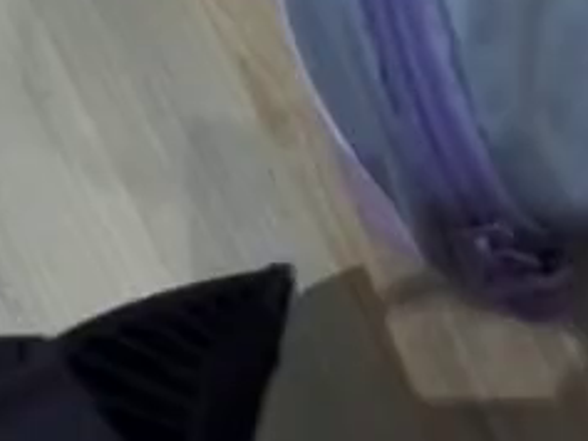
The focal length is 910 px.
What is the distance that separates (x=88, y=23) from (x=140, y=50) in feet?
0.060

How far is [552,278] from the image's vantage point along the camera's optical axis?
0.667 ft

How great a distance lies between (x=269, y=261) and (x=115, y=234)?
0.047m

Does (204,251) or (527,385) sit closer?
(527,385)

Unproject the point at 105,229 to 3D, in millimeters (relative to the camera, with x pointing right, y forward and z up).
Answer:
(-53, 280, -2)

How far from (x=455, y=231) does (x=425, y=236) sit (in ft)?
0.038

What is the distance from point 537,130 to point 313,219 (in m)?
0.099

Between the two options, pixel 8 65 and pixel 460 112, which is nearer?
pixel 460 112

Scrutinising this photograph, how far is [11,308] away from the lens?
289 millimetres

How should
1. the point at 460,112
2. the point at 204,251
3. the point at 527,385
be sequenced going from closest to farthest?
the point at 460,112, the point at 527,385, the point at 204,251

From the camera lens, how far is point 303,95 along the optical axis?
0.856 feet

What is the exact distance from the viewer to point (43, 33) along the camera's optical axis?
0.286 m

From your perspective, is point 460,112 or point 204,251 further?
point 204,251

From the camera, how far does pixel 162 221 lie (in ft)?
0.900

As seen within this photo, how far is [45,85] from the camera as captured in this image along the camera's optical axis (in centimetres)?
28.6

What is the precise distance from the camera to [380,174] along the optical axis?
205 mm

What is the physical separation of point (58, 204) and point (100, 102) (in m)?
0.032

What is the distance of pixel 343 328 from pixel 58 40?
0.121m

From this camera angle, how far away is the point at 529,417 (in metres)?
0.240

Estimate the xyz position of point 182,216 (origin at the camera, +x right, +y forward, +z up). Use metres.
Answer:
(-0.031, 0.272, 0.001)

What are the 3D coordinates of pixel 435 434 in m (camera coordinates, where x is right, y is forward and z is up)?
(0.039, 0.248, -0.059)

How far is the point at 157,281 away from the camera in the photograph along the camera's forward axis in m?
0.274

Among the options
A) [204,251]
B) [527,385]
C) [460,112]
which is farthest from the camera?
[204,251]
